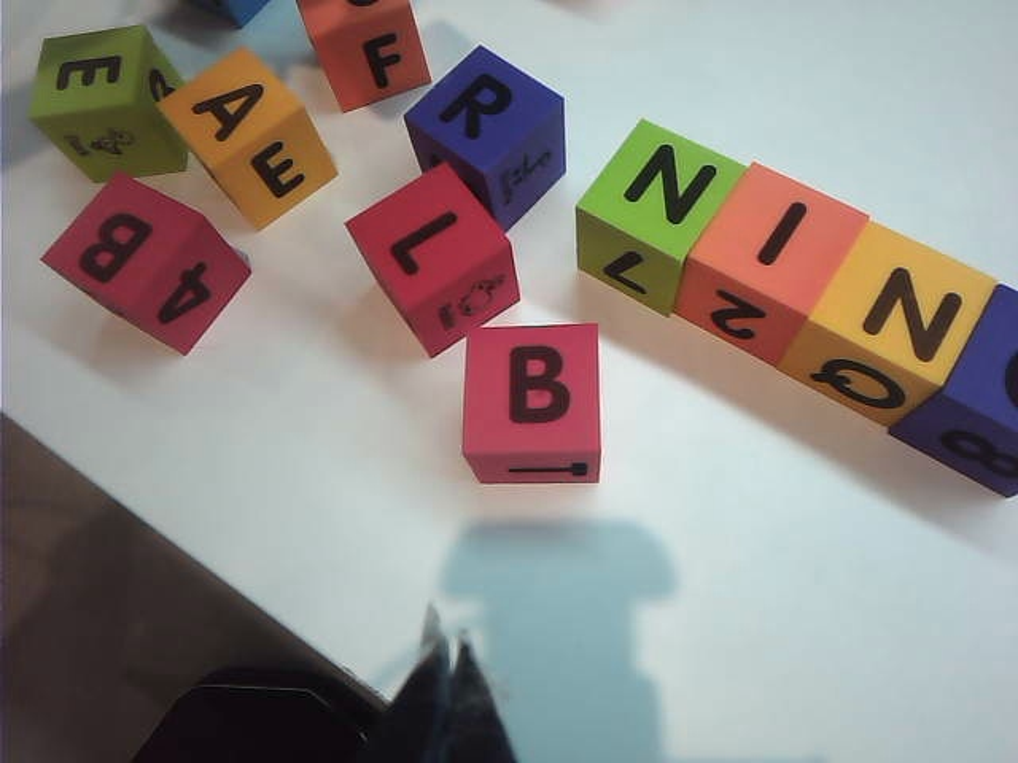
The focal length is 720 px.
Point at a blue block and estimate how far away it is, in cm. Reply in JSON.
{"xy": [489, 120], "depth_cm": 31.3}
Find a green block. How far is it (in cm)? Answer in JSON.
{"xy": [662, 186], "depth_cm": 29.3}
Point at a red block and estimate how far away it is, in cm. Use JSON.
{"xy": [147, 255], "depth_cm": 30.4}
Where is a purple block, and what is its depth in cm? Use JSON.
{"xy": [966, 425], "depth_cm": 26.1}
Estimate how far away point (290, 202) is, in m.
0.36
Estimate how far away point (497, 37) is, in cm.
39.4
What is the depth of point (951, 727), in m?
0.26
